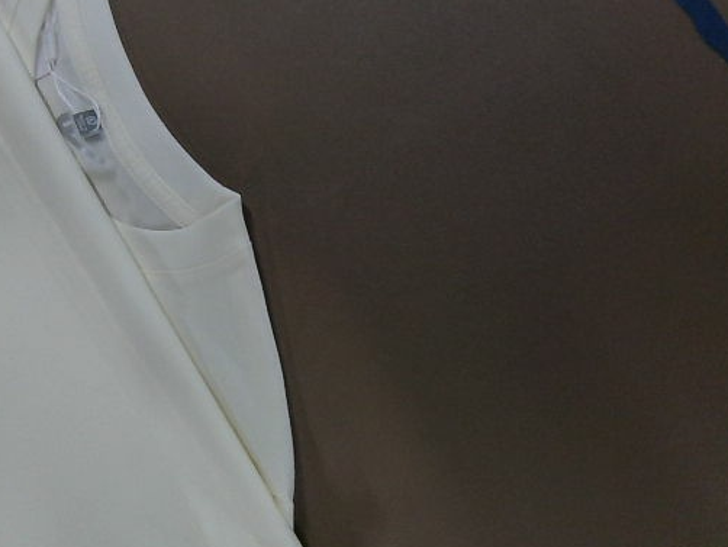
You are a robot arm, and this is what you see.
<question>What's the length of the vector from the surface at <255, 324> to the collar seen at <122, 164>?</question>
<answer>about 0.106 metres</answer>
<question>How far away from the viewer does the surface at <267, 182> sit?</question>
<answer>about 0.311 metres</answer>
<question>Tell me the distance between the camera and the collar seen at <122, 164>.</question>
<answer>about 0.326 metres</answer>
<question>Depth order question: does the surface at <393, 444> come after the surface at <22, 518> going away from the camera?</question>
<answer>nope</answer>
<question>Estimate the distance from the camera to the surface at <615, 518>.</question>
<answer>about 0.272 metres</answer>
